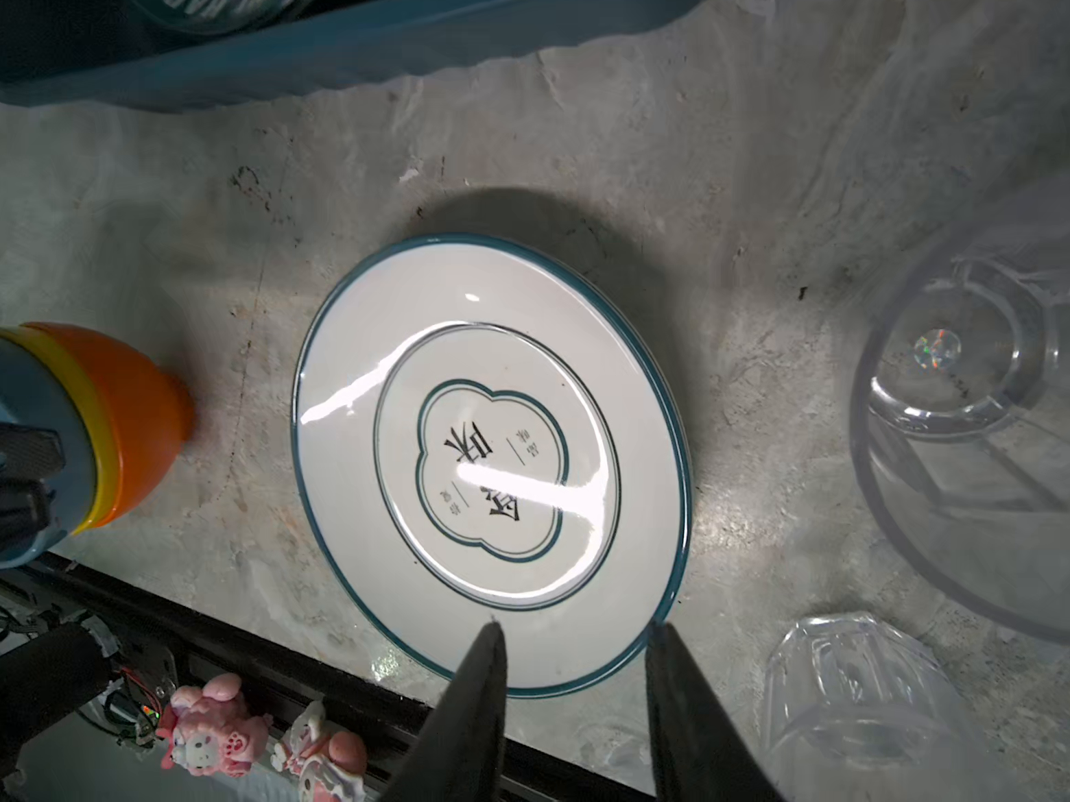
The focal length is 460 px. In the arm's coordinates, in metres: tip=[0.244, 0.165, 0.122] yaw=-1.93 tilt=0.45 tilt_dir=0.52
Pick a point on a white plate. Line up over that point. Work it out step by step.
White plate: at (489, 437)
Where the gripper would land: (653, 478)
Offset right in the picture ~ -0.081 m
Offset up in the picture ~ 0.004 m
Picture right, in the arm's axes = (cos(yaw), sin(yaw)) = (cos(-1.93), sin(-1.93)) = (-0.352, -0.936)
Picture up, in the arm's axes = (-sin(yaw), cos(yaw)) = (0.936, -0.352)
Move = offset right * picture right + offset up * picture up = -0.081 * (-0.352, -0.936) + 0.004 * (0.936, -0.352) = (0.032, 0.074) m
New position = tip + move = (0.244, 0.165) + (0.032, 0.074) = (0.276, 0.239) m
Distance to move = sqrt(0.032**2 + 0.074**2) = 0.081 m
Lined up already (within 0.02 m)? 0.081 >= 0.02, so no
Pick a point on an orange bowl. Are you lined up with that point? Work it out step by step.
Orange bowl: at (146, 397)
Where the gripper would land: (653, 478)
Offset right in the picture ~ -0.291 m
Offset up in the picture ~ 0.013 m
Picture right, in the arm's axes = (cos(yaw), sin(yaw)) = (cos(-1.93), sin(-1.93)) = (-0.352, -0.936)
Picture up, in the arm's axes = (-sin(yaw), cos(yaw)) = (0.936, -0.352)
Move = offset right * picture right + offset up * picture up = -0.291 * (-0.352, -0.936) + 0.013 * (0.936, -0.352) = (0.115, 0.268) m
New position = tip + move = (0.244, 0.165) + (0.115, 0.268) = (0.359, 0.433) m
Distance to move = sqrt(0.115**2 + 0.268**2) = 0.292 m
Lined up (within 0.02 m)? 0.292 >= 0.02, so no
